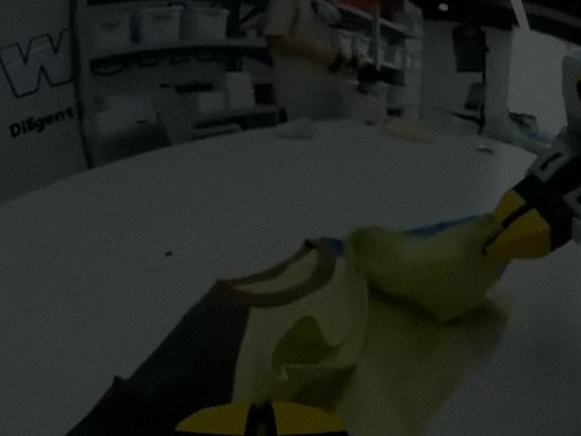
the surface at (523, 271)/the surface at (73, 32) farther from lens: The surface at (73, 32).
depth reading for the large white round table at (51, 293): 10.3 inches.
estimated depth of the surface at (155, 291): 10.9 inches.
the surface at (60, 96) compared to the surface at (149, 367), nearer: The surface at (149, 367).
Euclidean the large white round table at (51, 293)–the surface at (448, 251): 15.4 inches.
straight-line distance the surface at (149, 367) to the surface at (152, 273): 5.2 inches.
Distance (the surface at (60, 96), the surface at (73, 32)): 20.5 inches.
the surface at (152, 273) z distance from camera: 12.0 inches.
